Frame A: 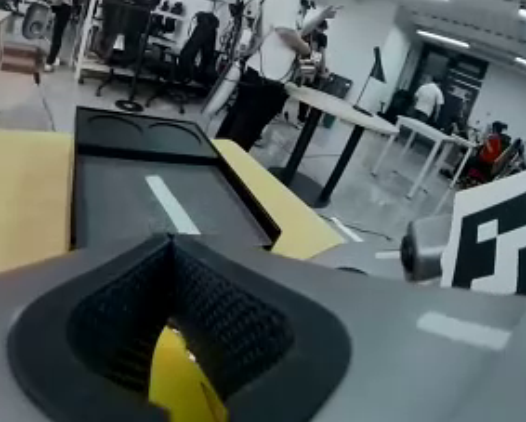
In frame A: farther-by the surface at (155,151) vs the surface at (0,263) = 31 cm
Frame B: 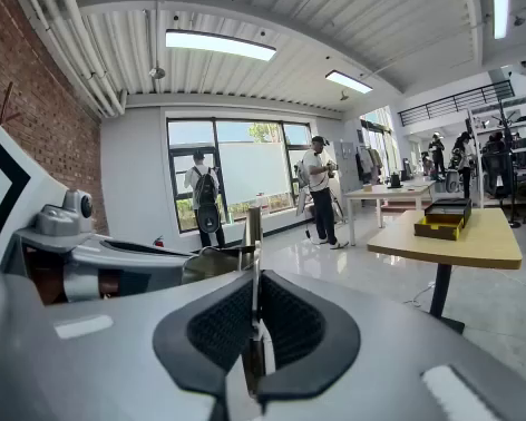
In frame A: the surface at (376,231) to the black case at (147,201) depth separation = 560 cm
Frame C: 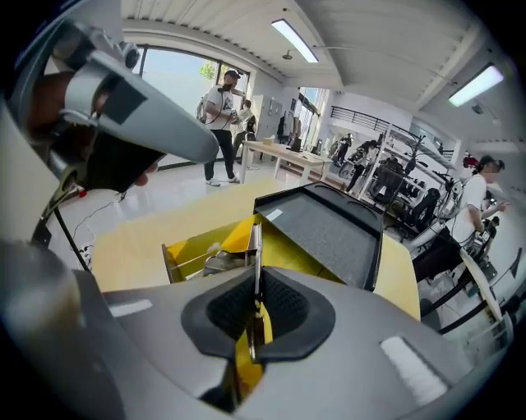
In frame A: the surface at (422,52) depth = 1517 cm
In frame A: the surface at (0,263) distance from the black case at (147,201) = 39 cm
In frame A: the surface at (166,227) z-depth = 65 cm
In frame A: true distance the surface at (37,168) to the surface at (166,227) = 57 cm
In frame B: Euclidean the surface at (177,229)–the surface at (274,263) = 442 cm
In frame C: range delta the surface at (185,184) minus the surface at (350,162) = -98 cm
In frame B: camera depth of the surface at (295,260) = 582 cm
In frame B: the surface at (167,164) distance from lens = 658 cm
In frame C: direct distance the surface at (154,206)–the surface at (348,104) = 2150 cm
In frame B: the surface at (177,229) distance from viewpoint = 703 cm
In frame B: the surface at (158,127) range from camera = 617 cm
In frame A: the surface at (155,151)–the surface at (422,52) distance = 1971 cm
